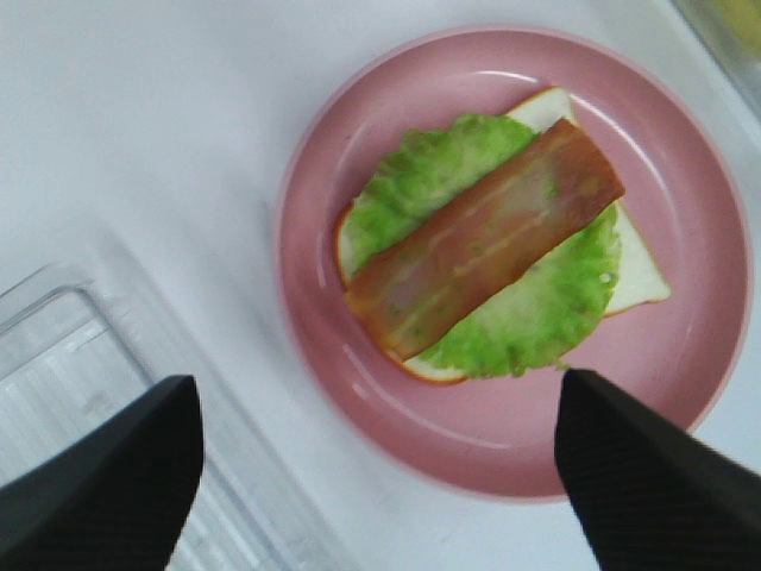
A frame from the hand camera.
how far is the plate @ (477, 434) away from the gripper tips
Reply in plain English. Answer: The gap between the jaw tips and the plate is about 0.165 m.
